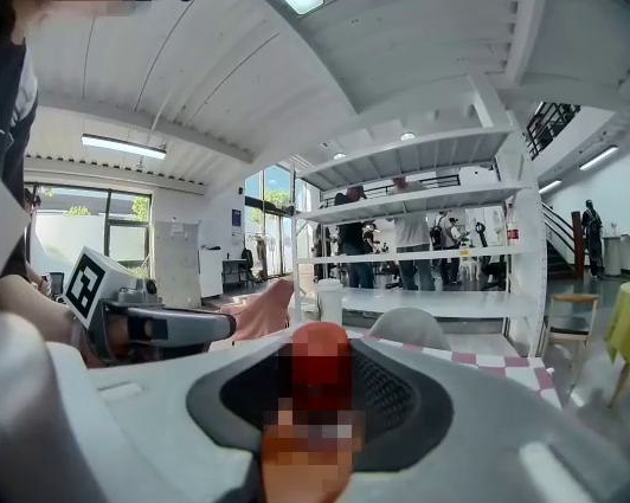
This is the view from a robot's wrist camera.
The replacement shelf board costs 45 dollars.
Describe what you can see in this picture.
A wide-angle view of a bright, white-walled workspace shows a gripper close to the camera, a reddish object by its jaws, a mostly empty white shelving unit, and several people standing in the background.
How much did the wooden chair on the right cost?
Can't tell from the photo.
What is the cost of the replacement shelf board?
The replacement shelf board costs 45 dollars.
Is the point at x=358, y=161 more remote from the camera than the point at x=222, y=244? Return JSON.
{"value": false}
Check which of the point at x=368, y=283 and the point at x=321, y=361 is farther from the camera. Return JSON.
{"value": "point at x=368, y=283"}
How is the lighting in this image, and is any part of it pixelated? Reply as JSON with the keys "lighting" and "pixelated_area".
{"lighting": "bright", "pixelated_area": true}
